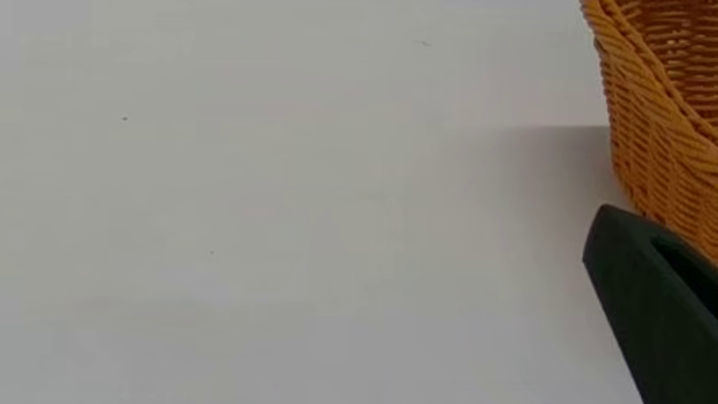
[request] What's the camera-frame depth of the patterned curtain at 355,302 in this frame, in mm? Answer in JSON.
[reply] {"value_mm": null}
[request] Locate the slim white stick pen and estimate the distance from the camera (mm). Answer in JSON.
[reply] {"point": null, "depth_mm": null}
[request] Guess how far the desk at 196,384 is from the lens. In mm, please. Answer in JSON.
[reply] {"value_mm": 356}
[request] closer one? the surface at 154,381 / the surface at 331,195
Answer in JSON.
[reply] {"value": "surface at 154,381"}
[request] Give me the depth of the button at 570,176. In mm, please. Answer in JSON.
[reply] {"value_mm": null}
